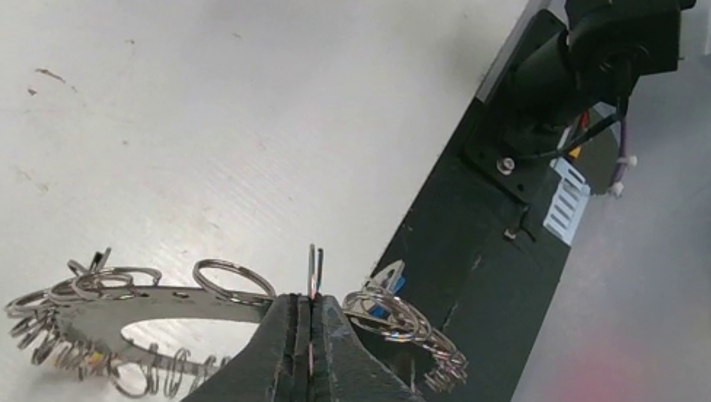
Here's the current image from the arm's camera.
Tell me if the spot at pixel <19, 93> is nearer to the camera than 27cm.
No.
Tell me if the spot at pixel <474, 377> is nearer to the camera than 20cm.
No.
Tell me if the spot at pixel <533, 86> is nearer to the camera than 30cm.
No.
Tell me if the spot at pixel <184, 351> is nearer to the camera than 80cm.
Yes.
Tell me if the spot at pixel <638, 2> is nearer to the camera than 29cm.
No.
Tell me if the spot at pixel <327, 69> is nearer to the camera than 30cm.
No.
